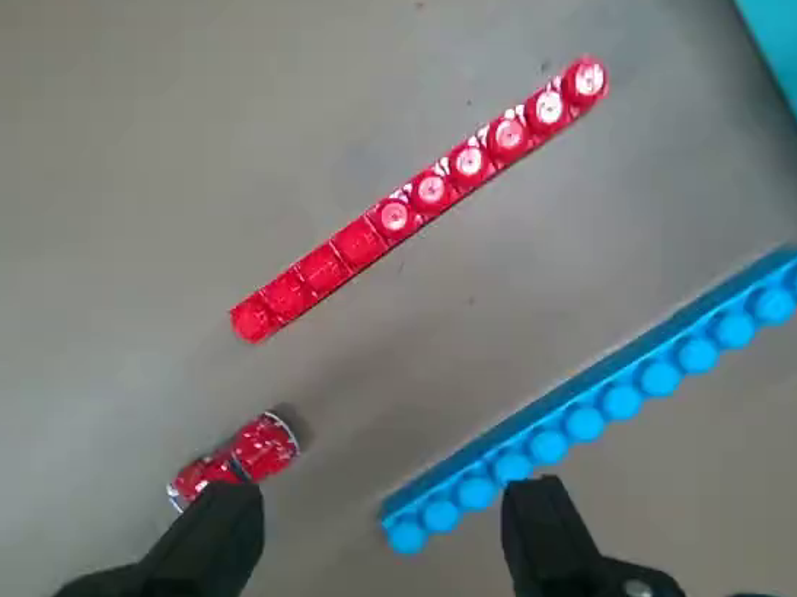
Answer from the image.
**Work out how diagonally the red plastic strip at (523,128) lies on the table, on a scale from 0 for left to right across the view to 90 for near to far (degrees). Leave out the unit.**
35

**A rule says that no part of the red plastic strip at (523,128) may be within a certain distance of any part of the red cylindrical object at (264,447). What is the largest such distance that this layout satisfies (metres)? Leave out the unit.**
0.069

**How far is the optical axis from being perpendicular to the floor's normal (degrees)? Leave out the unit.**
82

